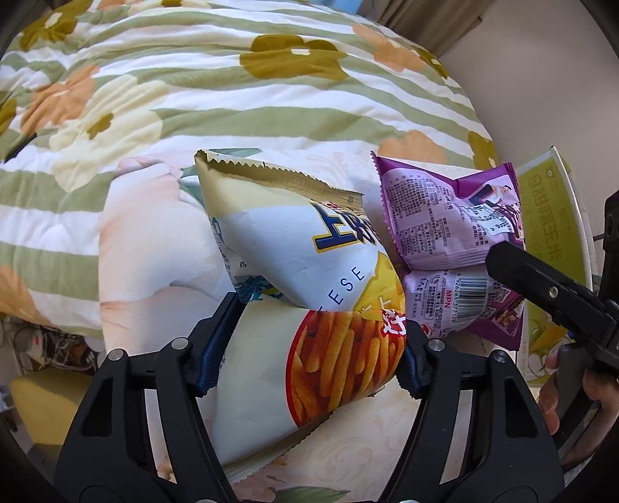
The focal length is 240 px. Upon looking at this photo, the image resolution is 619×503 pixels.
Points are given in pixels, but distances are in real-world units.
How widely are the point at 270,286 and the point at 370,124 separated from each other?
483 millimetres

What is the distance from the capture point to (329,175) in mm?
176

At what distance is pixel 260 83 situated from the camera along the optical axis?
404 mm

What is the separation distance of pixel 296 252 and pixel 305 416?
0.056 meters

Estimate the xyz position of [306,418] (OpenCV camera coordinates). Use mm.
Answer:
(-1, 61, 63)

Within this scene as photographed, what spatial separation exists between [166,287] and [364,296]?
0.340ft

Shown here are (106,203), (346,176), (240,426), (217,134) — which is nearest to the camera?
(240,426)

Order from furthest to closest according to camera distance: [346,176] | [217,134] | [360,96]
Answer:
[360,96]
[217,134]
[346,176]

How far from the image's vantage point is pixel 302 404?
0.063 metres

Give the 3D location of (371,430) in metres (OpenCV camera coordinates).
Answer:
(0.045, 0.138, 0.125)

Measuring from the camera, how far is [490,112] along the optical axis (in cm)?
78.9

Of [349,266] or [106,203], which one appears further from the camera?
[106,203]

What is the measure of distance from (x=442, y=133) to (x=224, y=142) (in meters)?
0.615

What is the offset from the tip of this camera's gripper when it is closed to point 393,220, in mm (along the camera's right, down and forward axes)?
(52, -45, 12)

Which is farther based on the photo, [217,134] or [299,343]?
[217,134]

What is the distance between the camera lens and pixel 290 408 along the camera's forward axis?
0.204 feet

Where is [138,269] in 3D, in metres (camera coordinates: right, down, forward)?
(-0.096, 0.018, 0.109)

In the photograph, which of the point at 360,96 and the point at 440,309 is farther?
the point at 360,96

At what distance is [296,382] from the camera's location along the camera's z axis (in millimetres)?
64

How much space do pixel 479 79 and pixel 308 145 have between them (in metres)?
1.153

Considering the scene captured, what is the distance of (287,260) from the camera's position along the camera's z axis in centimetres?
7.5

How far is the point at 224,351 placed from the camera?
3.14 inches

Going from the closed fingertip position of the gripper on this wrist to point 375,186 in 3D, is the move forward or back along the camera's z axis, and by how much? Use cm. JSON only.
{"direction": "forward", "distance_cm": 5.7}

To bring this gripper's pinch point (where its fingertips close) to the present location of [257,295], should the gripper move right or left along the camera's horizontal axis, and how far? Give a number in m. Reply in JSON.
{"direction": "left", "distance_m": 0.019}

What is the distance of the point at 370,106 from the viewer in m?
0.474

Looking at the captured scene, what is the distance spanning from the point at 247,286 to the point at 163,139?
37.0 cm

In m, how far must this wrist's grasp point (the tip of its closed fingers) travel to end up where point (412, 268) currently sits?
0.065
